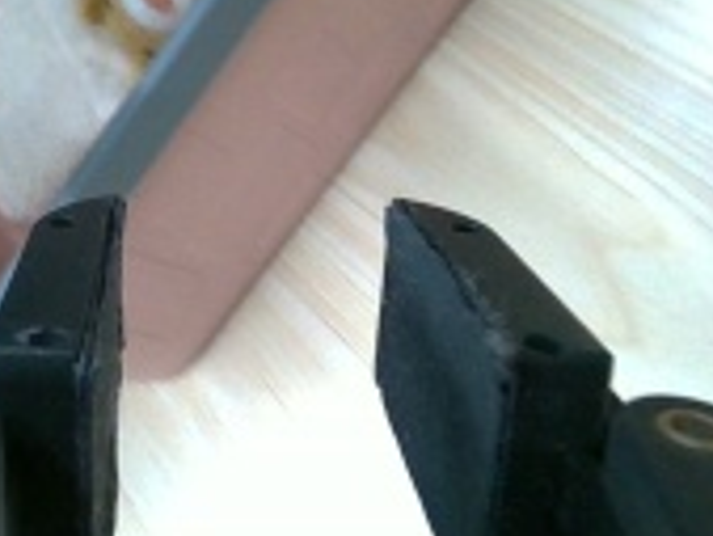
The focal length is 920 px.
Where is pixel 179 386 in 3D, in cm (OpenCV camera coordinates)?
(-5.4, 3.6, 27.9)

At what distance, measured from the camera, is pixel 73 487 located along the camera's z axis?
0.071 metres

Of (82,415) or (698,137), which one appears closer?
(82,415)

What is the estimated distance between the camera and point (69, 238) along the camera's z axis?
0.087 m

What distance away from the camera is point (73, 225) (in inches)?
3.52

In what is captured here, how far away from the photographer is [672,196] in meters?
0.225

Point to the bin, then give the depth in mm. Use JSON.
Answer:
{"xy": [369, 14], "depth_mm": 227}

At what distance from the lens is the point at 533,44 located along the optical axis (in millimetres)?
249

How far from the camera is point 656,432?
0.073 meters

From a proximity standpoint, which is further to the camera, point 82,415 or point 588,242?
point 588,242

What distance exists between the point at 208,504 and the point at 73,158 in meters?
0.109

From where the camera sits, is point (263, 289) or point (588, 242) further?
point (263, 289)

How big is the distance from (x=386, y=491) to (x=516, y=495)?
165mm

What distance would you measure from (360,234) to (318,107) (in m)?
0.041

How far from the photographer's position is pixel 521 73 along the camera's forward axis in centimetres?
24.9

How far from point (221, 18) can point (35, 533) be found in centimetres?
13.7

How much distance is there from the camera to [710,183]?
22.2cm

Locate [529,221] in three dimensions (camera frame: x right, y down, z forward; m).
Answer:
(0.041, -0.012, 0.239)
